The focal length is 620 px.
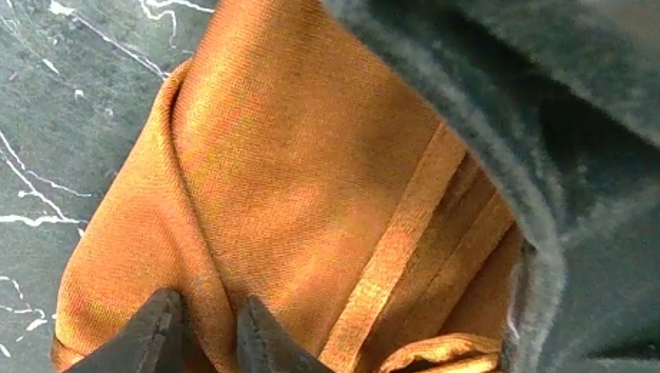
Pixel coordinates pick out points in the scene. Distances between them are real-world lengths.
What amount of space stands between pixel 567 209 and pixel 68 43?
10.9 cm

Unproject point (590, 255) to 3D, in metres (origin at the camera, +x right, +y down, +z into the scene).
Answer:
(0.030, 0.008, 0.078)

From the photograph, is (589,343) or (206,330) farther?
(206,330)

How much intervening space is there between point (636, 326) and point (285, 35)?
0.081 metres

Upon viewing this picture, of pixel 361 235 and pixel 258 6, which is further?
pixel 361 235

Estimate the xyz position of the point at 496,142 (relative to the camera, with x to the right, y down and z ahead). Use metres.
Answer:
(0.015, -0.004, 0.060)

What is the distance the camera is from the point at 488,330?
0.148m

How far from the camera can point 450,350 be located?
0.434 ft

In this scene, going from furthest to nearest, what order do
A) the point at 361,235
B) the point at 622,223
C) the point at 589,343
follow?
1. the point at 361,235
2. the point at 589,343
3. the point at 622,223

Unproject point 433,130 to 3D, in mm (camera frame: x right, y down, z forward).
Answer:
(22, -12, 145)

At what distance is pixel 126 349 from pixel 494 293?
0.291 ft

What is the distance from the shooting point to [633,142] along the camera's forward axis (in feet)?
0.214

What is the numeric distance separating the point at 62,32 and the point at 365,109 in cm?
6.9

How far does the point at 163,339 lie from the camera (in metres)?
0.107

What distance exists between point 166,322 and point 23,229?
0.175 ft

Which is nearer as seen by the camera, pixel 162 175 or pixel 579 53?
pixel 579 53

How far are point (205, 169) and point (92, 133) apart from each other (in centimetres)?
2.9

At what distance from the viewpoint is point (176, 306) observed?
0.132 metres

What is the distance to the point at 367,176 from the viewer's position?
146mm

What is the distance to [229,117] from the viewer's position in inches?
5.19

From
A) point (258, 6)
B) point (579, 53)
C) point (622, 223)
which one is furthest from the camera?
point (258, 6)

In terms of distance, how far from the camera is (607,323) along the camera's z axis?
0.100 m

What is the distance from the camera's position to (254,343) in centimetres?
10.7
